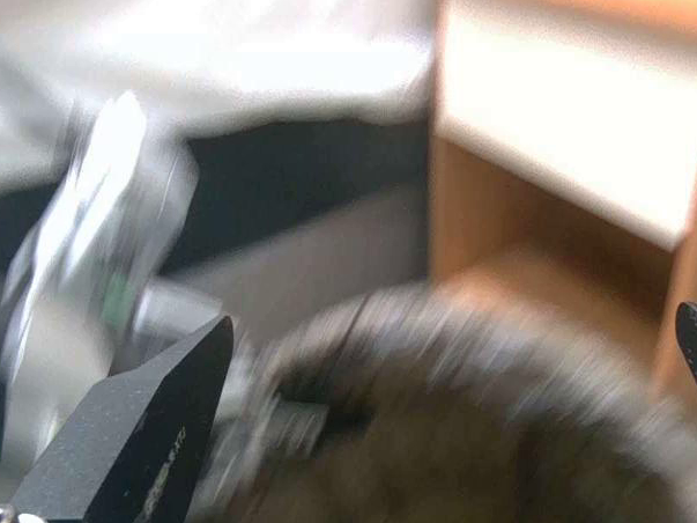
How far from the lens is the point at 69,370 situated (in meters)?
0.298

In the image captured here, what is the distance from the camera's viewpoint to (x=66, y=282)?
311 millimetres

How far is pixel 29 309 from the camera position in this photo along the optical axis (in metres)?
0.295

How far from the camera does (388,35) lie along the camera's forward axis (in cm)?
66.2

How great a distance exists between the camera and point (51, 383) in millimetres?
291

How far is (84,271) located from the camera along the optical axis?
12.49 inches
